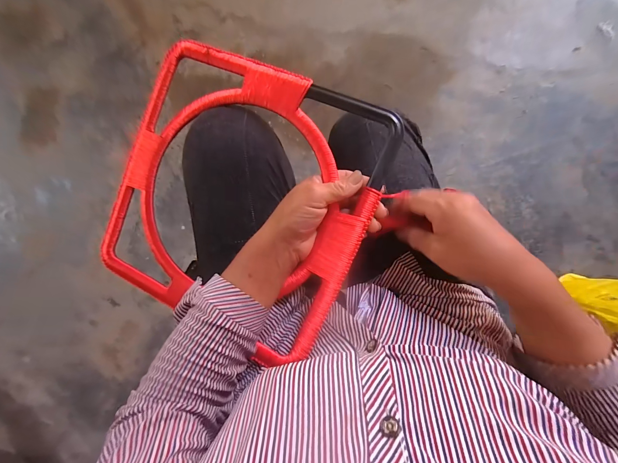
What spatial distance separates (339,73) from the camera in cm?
76.7

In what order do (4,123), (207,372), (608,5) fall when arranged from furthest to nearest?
(4,123), (608,5), (207,372)

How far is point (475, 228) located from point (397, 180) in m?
0.124

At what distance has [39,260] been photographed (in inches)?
37.21

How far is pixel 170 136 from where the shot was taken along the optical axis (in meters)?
0.364

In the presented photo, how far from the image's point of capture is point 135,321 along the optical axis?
0.878 m

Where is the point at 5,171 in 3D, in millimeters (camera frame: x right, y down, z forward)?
(-980, -192, 888)

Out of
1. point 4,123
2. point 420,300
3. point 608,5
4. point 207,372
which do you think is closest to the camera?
point 207,372

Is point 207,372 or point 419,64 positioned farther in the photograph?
point 419,64

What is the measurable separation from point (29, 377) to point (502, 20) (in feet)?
5.633

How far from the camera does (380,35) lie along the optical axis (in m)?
0.744

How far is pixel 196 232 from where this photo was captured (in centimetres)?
35.5

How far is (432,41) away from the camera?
71.7 cm

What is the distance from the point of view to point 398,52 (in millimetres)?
726

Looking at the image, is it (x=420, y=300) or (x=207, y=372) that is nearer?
(x=207, y=372)

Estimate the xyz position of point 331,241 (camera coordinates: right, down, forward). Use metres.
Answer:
(0.026, 0.012, 0.316)

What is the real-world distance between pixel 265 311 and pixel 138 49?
3.248 ft

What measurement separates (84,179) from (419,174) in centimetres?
106.1

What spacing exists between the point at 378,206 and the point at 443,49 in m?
0.653

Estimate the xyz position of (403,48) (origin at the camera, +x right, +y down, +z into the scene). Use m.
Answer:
(0.249, -0.483, 0.724)

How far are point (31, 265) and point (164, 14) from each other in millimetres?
943

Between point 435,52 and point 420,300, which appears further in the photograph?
point 435,52

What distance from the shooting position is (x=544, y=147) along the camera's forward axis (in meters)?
0.661
